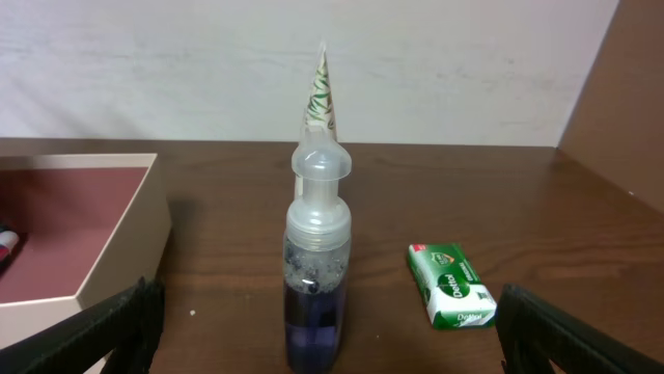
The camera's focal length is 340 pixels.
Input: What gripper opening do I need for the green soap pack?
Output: 2.1 in
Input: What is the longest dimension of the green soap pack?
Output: 3.3 in
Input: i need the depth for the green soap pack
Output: 11.1 in
